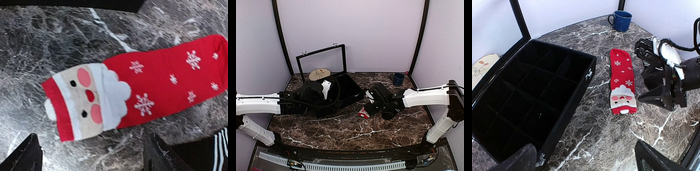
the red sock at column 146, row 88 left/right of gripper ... Right
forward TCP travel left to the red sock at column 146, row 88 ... 0.089 meters
